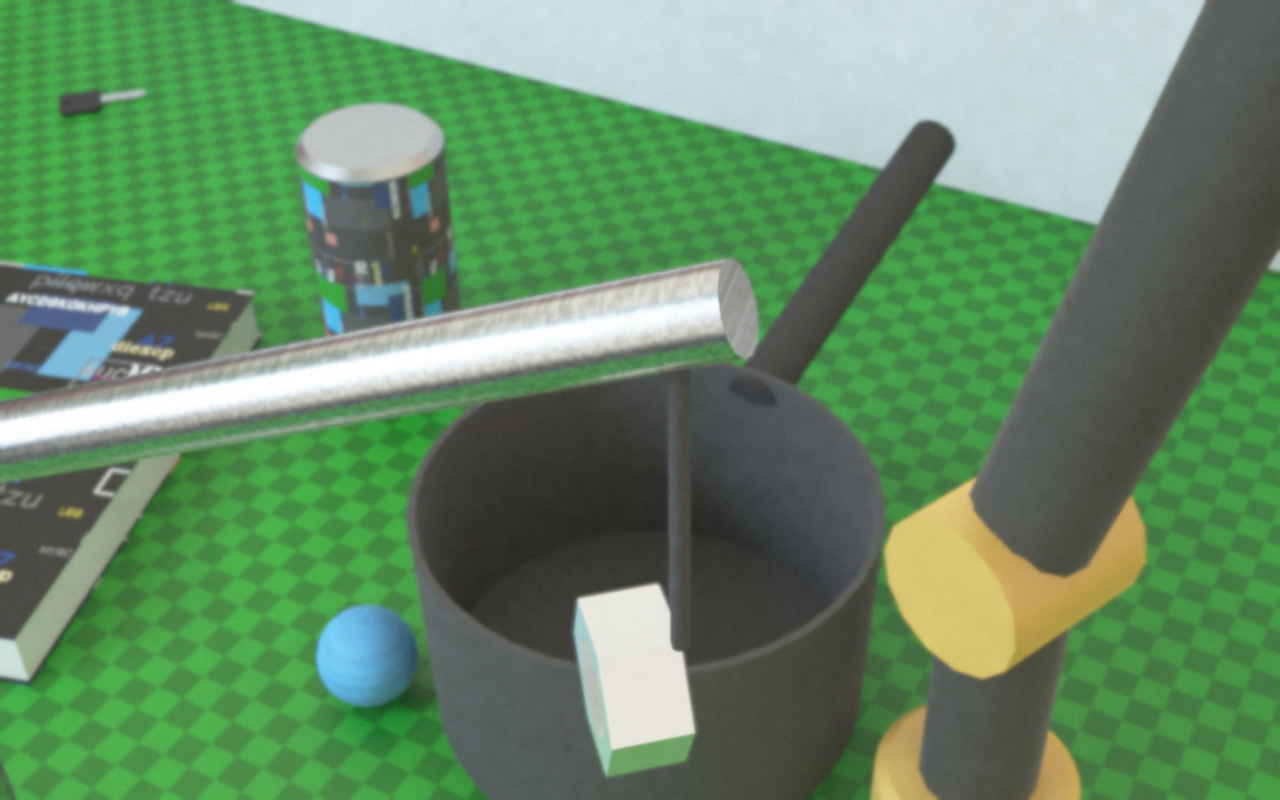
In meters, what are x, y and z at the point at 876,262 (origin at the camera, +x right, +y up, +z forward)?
(0.099, 0.058, 0.700)

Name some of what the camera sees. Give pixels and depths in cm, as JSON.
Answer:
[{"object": "can", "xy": [378, 217], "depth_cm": 73.5}, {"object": "pot", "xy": [600, 526], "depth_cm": 71.0}]

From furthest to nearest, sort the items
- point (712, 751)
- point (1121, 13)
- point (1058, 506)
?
point (1121, 13) > point (712, 751) > point (1058, 506)

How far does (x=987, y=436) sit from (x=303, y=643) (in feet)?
1.047

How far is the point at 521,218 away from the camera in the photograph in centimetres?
91.7

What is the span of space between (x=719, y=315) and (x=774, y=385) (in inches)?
17.15

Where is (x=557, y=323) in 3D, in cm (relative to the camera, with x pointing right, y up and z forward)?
(-1.1, 1.0, 22.4)

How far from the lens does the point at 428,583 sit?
0.565m

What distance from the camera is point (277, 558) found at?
0.712 m

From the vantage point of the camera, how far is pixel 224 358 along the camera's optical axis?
25.3cm

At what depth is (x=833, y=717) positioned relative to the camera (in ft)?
1.949

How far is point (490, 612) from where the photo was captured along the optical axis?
0.679m

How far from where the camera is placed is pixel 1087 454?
1.450 ft

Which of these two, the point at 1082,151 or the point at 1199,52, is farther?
the point at 1082,151

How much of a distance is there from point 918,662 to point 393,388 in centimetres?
46.0

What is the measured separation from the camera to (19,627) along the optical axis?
0.646 m

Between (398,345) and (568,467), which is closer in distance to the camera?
(398,345)

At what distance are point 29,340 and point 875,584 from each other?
43.2cm
